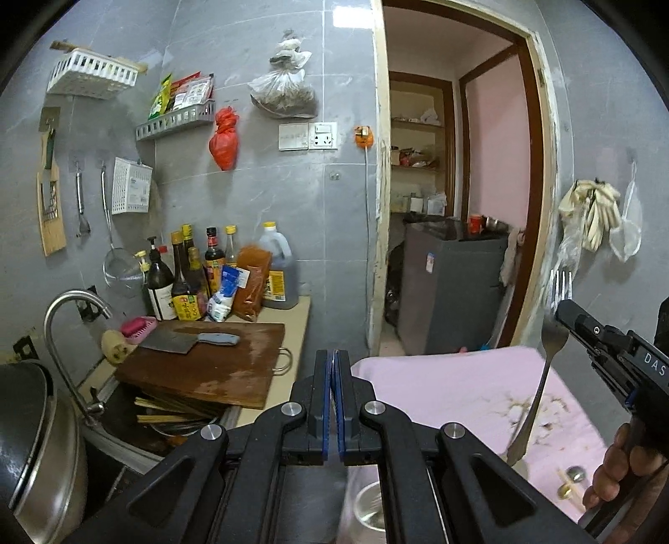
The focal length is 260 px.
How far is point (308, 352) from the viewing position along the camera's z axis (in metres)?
0.93

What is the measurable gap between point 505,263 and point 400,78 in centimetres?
160.3

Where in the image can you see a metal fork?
[555,336]

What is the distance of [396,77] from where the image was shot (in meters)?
1.45

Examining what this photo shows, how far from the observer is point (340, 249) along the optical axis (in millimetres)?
791

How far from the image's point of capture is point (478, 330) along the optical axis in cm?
135.3

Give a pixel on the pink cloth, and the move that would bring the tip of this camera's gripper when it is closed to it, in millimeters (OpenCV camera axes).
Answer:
(439, 388), offset (216, 158, 323)

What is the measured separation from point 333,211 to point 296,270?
208 millimetres

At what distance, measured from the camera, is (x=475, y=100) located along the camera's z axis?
1248mm

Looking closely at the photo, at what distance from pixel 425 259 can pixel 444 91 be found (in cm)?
152.3

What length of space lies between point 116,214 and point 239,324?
0.48 m

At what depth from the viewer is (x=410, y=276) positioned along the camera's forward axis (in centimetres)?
155.4

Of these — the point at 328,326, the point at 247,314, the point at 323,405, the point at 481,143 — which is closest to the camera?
the point at 323,405

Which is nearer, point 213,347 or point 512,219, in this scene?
point 213,347

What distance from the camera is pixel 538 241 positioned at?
0.79 m

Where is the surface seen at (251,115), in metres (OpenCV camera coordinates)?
(-0.238, -0.528, 0.616)

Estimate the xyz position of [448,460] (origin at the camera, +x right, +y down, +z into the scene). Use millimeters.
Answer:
(33, 47, 55)

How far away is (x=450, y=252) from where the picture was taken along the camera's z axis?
1.14 meters

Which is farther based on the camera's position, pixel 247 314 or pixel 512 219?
pixel 512 219
